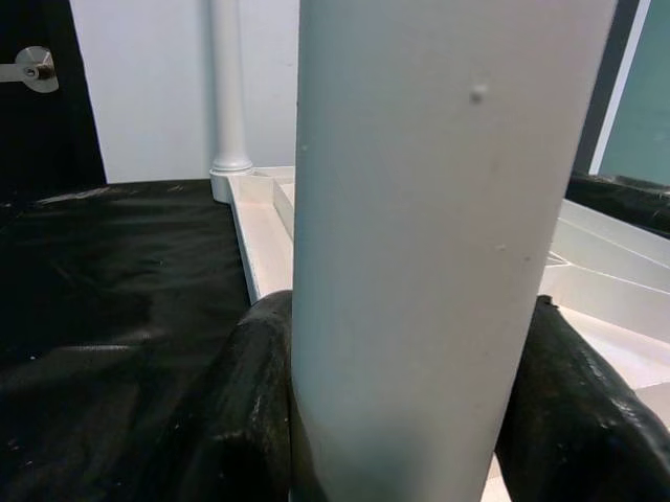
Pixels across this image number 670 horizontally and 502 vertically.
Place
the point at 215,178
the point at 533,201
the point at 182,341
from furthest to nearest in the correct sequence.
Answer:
the point at 215,178
the point at 182,341
the point at 533,201

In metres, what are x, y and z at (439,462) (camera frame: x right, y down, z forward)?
(0.015, 0.032, 0.064)

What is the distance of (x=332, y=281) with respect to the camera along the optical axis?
0.060 m

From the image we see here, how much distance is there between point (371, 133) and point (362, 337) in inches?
1.09

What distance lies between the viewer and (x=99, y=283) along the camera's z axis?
347 mm

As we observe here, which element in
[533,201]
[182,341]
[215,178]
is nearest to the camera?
[533,201]

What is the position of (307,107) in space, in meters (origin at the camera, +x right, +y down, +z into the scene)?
(-0.005, -0.021, 0.060)

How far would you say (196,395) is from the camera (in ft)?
0.199

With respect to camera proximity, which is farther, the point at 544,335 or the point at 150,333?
the point at 150,333

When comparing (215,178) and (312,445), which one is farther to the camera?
(215,178)

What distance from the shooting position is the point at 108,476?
184mm

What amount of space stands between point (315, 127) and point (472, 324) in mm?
35

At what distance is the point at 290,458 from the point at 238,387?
0.062 ft

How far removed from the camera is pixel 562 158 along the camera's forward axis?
0.056 m

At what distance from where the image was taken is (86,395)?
0.752 feet

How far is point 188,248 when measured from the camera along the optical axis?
0.416m

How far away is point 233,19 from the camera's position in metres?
0.523

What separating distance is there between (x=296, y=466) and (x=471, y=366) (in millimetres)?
34

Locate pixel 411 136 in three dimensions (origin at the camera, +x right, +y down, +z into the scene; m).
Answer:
(0.009, -0.014, 0.053)

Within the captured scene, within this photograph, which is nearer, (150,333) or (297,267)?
(297,267)

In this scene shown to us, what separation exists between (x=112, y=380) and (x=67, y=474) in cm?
6.2

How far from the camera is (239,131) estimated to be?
540mm

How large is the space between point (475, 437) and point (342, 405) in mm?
21
